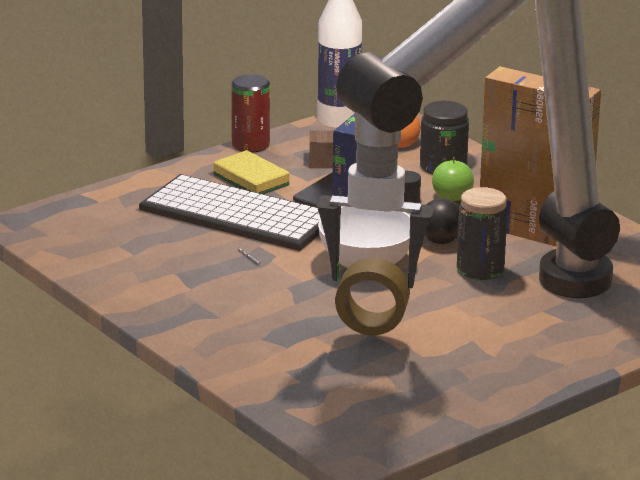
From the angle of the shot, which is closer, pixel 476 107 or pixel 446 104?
pixel 446 104

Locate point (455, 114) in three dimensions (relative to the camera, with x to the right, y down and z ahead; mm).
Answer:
(227, -211, 3922)

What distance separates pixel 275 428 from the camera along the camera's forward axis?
323.0 centimetres

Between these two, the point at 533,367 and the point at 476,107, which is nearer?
the point at 533,367

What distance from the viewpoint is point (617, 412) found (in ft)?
15.643

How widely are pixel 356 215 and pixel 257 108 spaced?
0.373 metres

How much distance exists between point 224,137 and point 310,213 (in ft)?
7.154

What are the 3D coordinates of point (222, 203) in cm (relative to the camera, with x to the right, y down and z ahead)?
(-15.9, -6.0, 381.7)

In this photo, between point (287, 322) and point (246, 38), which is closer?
point (287, 322)

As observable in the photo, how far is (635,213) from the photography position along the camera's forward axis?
18.326ft

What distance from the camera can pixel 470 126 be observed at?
6.025m

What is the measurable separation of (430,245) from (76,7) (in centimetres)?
320.4

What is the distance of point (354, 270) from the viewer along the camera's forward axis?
11.163 ft

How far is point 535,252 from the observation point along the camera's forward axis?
12.178ft

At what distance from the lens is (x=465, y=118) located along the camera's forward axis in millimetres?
3930

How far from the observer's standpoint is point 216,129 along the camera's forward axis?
598.9 cm

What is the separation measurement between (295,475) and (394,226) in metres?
0.980
